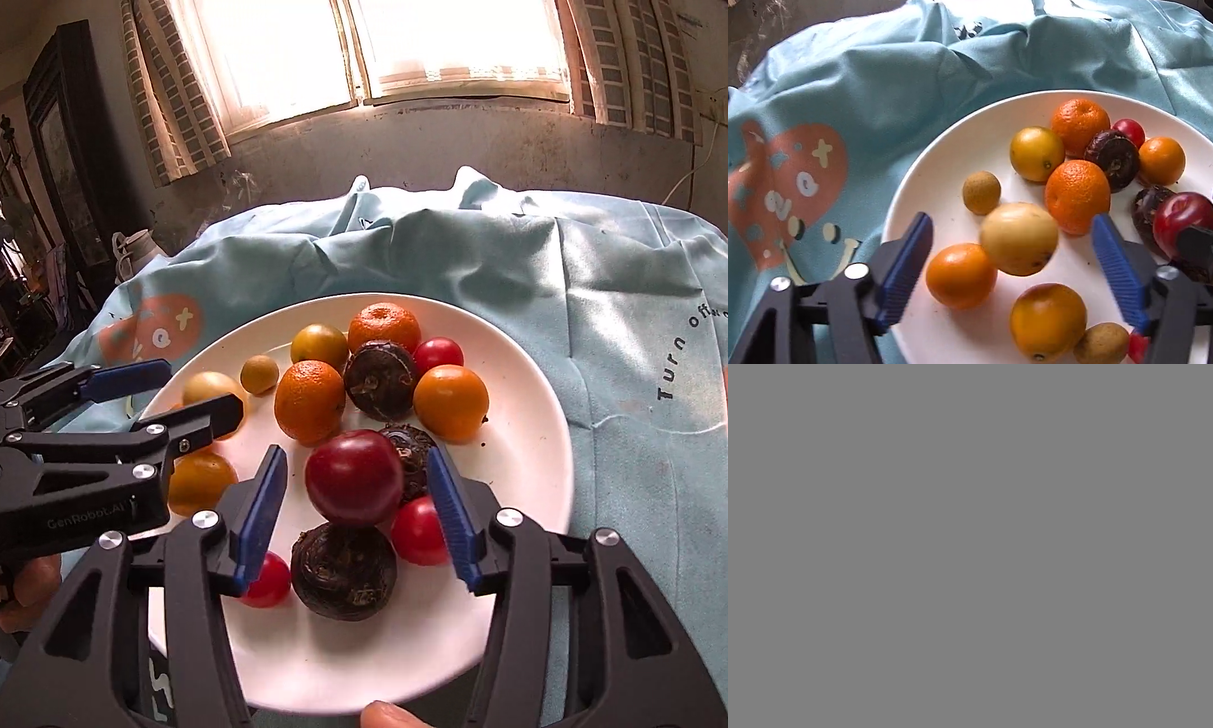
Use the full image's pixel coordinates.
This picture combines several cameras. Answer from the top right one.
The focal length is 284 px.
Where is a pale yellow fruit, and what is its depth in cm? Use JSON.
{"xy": [1018, 239], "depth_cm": 10.9}
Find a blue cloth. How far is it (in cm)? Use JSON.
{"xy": [864, 89], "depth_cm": 21.0}
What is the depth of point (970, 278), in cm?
12.7
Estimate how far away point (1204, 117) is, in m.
0.254
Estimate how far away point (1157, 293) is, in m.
0.069
